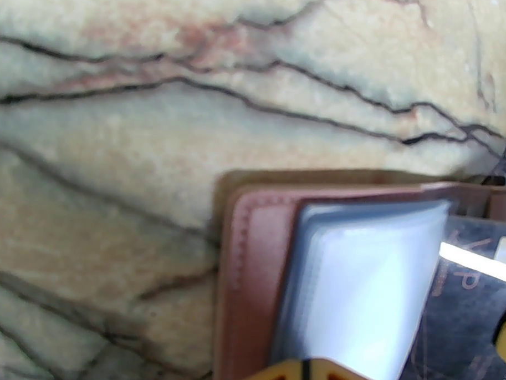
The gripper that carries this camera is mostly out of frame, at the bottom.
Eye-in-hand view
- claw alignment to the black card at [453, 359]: 6.5 centimetres to the right, 3.6 centimetres down
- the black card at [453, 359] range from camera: 12.7 centimetres
